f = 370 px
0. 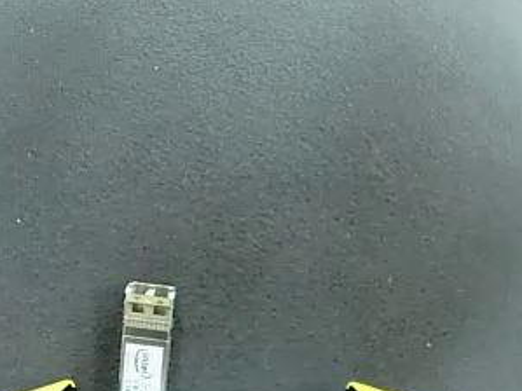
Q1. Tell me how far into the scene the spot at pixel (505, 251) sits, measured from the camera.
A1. Close to 12.8 cm.

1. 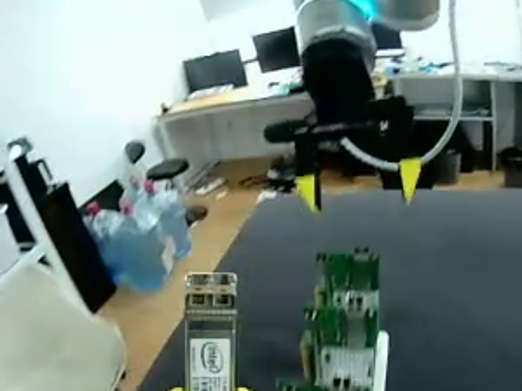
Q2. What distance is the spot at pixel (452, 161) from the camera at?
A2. Depth: 226.1 cm.

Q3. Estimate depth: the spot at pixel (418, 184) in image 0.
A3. 12.5 cm from the camera.

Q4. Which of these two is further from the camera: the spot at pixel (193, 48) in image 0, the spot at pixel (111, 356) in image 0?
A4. It would be the spot at pixel (193, 48) in image 0.

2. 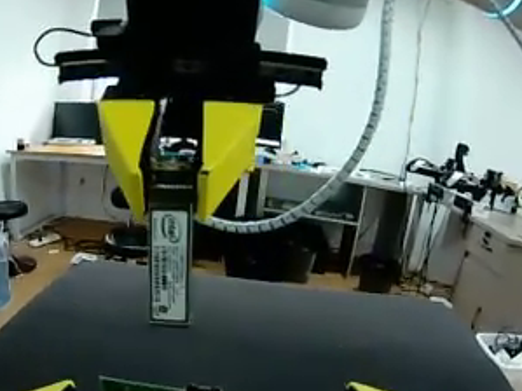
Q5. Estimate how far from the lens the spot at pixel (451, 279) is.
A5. Close to 197.5 cm.

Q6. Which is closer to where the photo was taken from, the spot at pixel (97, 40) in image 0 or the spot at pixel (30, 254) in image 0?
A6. It looks like the spot at pixel (30, 254) in image 0 is nearer.

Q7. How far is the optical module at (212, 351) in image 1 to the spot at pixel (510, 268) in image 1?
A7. About 54.9 cm apart.

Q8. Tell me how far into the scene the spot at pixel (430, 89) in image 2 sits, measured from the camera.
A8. Somewhere near 280.8 cm.

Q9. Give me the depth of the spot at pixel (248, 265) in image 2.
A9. I'd estimate 229.1 cm.

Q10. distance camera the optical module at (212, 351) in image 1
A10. Its depth is about 10.1 cm.

